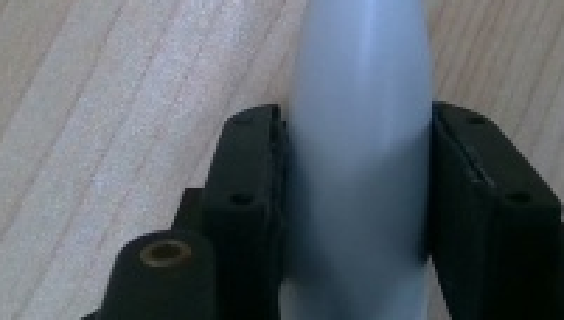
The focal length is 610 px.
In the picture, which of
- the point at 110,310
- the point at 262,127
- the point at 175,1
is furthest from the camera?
the point at 175,1

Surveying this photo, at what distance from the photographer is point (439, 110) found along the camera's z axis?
0.328ft

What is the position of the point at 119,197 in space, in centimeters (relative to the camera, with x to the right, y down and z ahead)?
(-3.0, 0.7, 11.4)

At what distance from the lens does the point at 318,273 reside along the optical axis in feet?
0.294

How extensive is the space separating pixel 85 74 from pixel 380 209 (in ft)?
0.197

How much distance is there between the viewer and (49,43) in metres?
0.111

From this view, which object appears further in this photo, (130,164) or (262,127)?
(130,164)

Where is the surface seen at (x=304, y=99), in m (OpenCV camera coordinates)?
(0.003, -0.009, 0.089)

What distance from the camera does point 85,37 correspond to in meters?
0.111

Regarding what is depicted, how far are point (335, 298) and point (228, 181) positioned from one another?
0.025 meters

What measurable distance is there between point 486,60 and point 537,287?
0.163ft

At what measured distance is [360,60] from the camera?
0.085m

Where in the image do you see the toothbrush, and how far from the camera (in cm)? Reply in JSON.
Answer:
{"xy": [360, 133], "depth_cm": 8.6}

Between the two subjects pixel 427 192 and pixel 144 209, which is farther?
pixel 144 209

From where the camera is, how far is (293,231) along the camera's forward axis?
91 mm

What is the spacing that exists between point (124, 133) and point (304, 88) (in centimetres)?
4.0

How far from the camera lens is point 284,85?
10.8 cm

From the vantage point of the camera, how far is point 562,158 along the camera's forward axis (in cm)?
11.3
